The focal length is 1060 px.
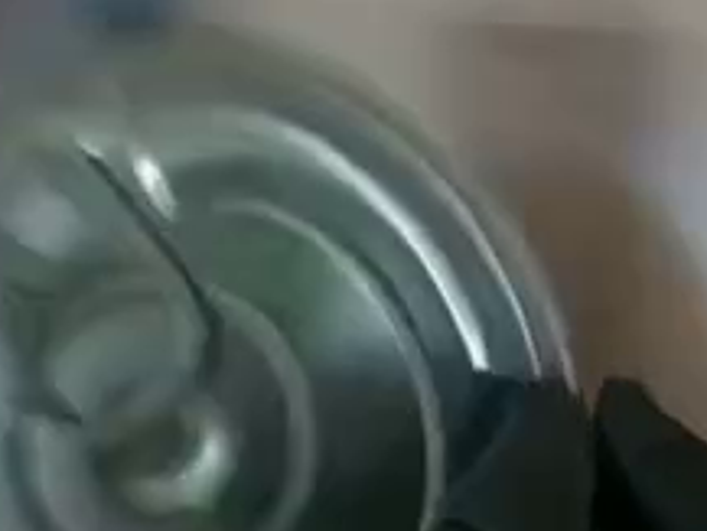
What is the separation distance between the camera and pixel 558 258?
13.4cm

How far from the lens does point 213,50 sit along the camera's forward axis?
0.16 metres

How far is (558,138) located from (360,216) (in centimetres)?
2.8

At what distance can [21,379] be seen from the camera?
0.16 meters

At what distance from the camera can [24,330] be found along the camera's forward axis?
0.16 metres

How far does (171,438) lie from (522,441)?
0.243 feet

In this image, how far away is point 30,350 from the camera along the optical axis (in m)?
0.16

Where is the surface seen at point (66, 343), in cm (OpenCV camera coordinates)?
(-4.1, 1.1, 15.8)

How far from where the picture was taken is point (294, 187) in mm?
145

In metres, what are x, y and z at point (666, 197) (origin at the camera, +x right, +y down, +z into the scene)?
(0.039, -0.008, 0.127)

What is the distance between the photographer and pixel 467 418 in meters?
0.13

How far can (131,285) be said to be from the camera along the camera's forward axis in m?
0.15

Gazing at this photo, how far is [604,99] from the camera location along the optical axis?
0.428ft

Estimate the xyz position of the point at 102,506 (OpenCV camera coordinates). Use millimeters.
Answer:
(-34, 34, 152)

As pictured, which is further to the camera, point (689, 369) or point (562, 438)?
point (689, 369)

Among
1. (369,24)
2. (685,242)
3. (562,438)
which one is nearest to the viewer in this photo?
(562,438)

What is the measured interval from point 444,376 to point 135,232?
0.05 meters

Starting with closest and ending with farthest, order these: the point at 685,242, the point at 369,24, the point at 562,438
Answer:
1. the point at 562,438
2. the point at 685,242
3. the point at 369,24

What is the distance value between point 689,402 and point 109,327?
0.08m

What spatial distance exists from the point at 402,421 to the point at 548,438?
5.1 cm

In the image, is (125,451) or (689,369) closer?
(689,369)

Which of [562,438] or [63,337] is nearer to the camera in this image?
[562,438]

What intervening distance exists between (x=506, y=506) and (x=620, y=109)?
0.07 meters
